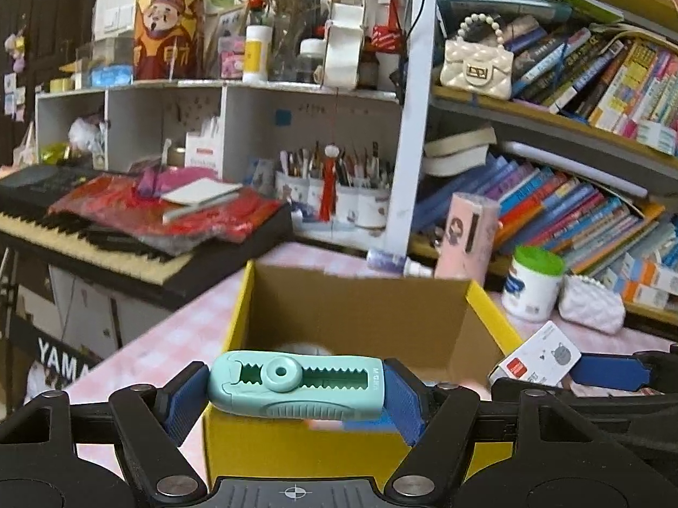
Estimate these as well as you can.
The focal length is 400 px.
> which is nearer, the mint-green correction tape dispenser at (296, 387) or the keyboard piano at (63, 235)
The mint-green correction tape dispenser
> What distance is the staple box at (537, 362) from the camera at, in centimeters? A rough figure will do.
About 18 cm
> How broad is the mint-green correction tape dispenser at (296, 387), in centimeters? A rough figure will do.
About 2 cm
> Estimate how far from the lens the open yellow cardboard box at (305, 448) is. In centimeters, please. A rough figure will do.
About 21 cm
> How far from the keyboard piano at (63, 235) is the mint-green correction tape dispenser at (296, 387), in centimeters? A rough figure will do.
About 73 cm
